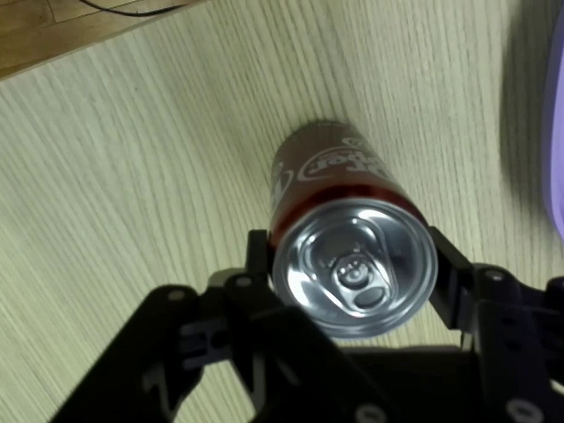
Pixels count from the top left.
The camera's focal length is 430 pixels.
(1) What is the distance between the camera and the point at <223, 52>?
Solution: About 21.2cm.
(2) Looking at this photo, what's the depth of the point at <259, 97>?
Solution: About 22.1cm.
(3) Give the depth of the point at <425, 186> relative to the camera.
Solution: About 24.2cm.
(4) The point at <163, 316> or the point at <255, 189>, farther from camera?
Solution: The point at <255, 189>.
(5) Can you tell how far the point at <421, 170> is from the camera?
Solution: About 23.8cm.
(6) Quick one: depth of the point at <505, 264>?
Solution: About 26.2cm.
